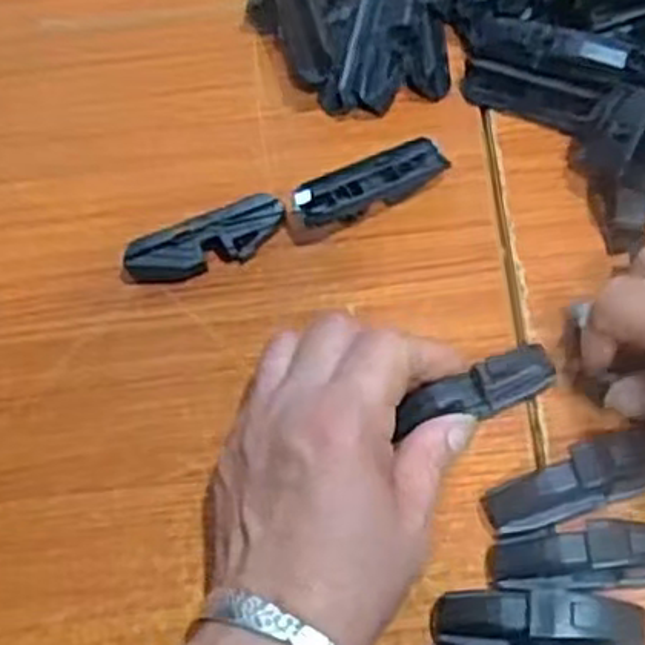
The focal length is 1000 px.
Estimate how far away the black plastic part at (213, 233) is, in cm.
45.2
